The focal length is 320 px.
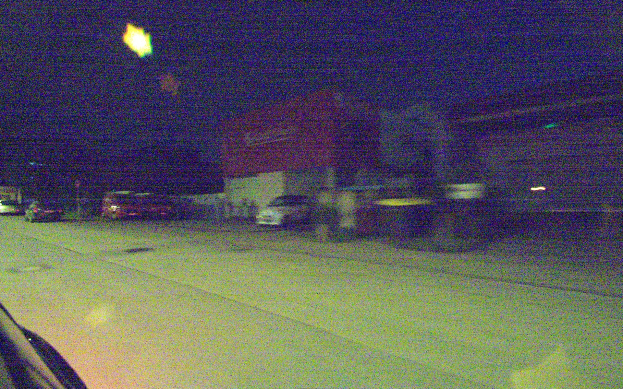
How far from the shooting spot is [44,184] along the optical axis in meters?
36.4

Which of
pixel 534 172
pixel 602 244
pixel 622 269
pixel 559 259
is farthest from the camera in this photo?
pixel 534 172

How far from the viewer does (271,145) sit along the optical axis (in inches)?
809

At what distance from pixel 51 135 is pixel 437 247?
150 feet

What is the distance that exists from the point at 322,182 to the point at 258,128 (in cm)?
623

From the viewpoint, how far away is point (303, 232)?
1341cm

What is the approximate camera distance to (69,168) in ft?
118

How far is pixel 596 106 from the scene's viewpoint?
1406 centimetres

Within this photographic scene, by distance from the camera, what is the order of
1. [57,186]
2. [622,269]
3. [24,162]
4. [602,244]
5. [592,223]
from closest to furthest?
[622,269] < [602,244] < [592,223] < [24,162] < [57,186]

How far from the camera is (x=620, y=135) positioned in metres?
14.0

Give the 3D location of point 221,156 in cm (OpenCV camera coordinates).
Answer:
(-632, -271, 2406)

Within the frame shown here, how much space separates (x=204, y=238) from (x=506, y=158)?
15293mm

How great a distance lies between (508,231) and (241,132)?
1713 cm

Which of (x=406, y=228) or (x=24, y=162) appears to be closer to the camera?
(x=406, y=228)

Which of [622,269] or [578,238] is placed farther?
[578,238]

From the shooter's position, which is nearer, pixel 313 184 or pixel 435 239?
pixel 435 239

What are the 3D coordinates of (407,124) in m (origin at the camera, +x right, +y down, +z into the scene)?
(7.84, -5.24, 25.25)

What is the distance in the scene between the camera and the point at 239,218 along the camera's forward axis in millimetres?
23353

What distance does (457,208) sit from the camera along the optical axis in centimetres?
971

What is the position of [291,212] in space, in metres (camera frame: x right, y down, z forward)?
(-0.74, 0.91, 15.59)

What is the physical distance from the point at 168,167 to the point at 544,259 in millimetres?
55754

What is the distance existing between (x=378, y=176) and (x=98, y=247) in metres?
16.0

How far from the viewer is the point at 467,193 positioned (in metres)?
8.87
